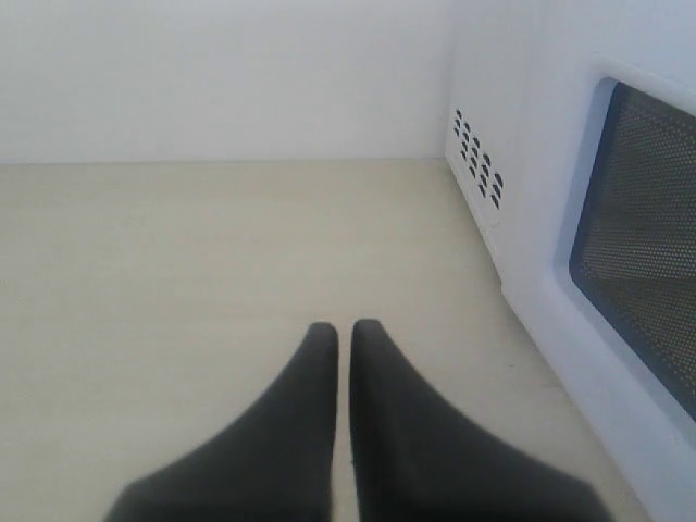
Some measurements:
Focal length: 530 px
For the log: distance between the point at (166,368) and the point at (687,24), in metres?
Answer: Approximately 0.349 metres
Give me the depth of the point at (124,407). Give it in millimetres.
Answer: Approximately 342 millimetres
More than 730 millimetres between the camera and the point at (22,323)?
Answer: No
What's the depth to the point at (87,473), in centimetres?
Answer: Approximately 30.3 centimetres
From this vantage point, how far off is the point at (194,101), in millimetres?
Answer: Approximately 610 millimetres
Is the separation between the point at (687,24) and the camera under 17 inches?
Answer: Yes
